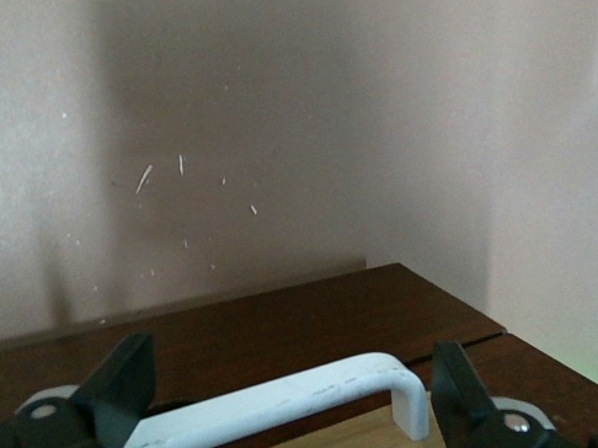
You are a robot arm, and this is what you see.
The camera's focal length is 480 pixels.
- the handle @ [272, 408] camera range: 0.154m.
- point [438, 318] range from camera: 0.257m.
- more distant of point [295, 426] / point [428, 218]: Point [428, 218].
- lens-to-point [448, 351] distance: 0.143m.
- deeper object, point [182, 46] vs point [583, 133]: Point [583, 133].
- point [373, 264] z distance from camera: 0.333m.
- point-to-point distance point [438, 318]–the handle @ [272, 408]: 0.133m.
